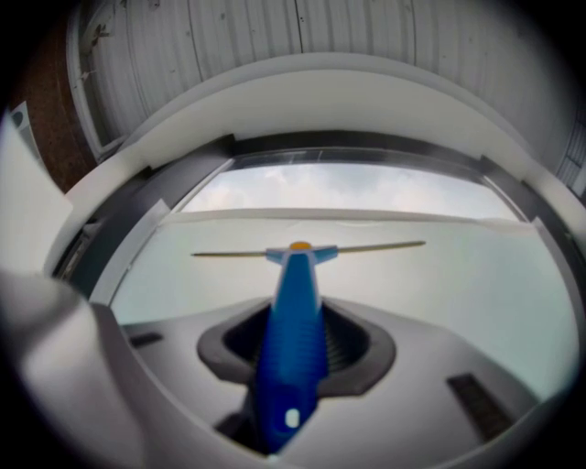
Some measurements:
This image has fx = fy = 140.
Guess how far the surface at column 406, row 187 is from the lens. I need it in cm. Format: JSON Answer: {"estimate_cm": 39}
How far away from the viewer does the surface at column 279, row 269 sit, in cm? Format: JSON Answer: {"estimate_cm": 20}
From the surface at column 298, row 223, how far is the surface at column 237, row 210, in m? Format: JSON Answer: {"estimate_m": 0.15}
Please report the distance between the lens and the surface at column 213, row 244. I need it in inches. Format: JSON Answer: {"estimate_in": 10}
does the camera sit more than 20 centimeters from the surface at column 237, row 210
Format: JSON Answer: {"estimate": true}
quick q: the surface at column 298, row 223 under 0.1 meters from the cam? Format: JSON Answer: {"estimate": false}
